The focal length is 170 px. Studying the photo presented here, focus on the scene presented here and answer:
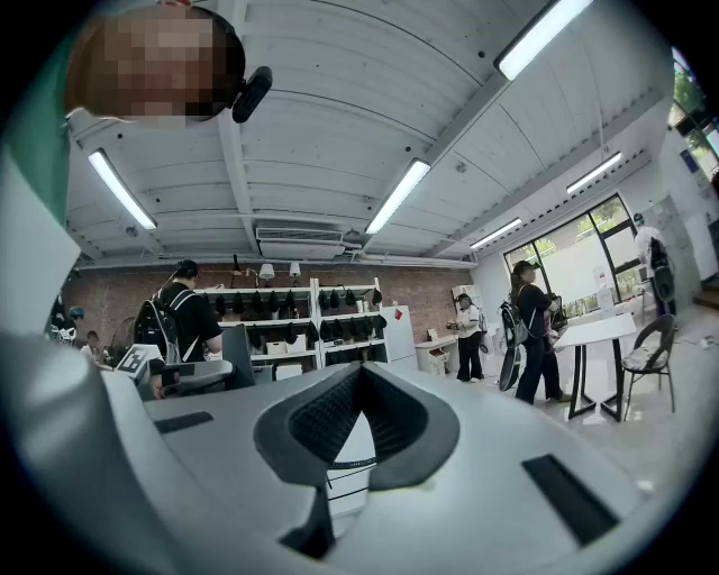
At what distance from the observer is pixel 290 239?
254.3cm

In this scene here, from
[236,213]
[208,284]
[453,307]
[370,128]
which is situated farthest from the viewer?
[453,307]

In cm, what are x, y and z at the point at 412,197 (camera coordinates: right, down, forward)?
(78.6, -132.0, 241.4)

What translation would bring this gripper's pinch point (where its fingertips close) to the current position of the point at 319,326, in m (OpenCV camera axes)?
(-0.597, 0.576, 2.215)

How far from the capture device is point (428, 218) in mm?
3008

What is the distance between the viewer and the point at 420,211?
2788 millimetres

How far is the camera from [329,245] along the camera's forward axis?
9.521ft

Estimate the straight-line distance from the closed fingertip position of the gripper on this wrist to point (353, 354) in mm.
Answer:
2584

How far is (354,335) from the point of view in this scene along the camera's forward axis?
96.27 inches

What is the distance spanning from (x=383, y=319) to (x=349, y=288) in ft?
2.40

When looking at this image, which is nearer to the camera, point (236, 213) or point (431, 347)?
point (236, 213)

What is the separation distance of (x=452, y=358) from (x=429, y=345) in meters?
0.74

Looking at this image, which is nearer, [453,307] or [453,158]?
[453,158]

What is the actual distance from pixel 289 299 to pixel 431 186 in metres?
2.62

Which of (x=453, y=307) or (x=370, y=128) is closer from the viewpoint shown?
(x=370, y=128)

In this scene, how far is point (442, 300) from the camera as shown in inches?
171.99

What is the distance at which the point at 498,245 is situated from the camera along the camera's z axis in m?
4.28

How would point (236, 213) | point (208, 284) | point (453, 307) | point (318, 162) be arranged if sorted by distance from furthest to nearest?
point (453, 307) > point (208, 284) > point (236, 213) > point (318, 162)

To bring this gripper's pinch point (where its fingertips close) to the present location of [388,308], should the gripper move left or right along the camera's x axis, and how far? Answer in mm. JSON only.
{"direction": "right", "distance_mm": 452}

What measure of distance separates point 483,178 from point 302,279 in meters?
3.57

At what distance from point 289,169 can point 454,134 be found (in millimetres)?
1821

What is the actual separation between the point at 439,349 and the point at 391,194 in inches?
117.33

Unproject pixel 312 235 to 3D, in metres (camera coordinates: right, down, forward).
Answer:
(-0.811, -0.770, 2.672)

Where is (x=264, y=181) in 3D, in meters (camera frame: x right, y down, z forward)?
(-1.212, -1.251, 1.751)

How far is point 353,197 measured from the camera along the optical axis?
231.2 cm

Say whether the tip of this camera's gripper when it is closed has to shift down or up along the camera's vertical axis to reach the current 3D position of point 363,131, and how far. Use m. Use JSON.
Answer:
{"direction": "up", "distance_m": 1.561}

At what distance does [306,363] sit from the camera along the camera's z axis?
2574mm
